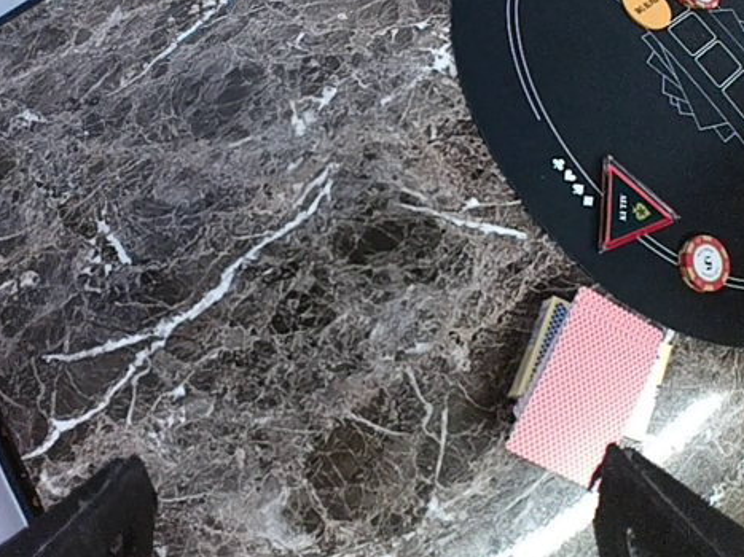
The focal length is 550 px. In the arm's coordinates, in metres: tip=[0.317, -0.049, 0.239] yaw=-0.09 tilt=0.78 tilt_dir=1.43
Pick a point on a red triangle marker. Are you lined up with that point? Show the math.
Red triangle marker: at (633, 215)
Where the gripper would land if lowered vertically: (356, 431)
Error right in the picture ≈ 0.192 m
Error up in the picture ≈ 0.130 m
Picture right, in the arm's axes = (cos(yaw), sin(yaw)) = (cos(-0.09), sin(-0.09)) = (0.996, -0.090)
Picture up, in the arm's axes = (-sin(yaw), cos(yaw)) = (0.090, 0.996)
Move = error right × picture right + error up × picture up = 0.192 × (0.996, -0.090) + 0.130 × (0.090, 0.996) = (0.203, 0.112) m
New position = tip + move = (0.317, -0.049) + (0.203, 0.112) = (0.520, 0.063) m
Length of the move = √(0.203² + 0.112²) = 0.232 m
Lined up (within 0.02 m)? 0.232 ≥ 0.02, so no
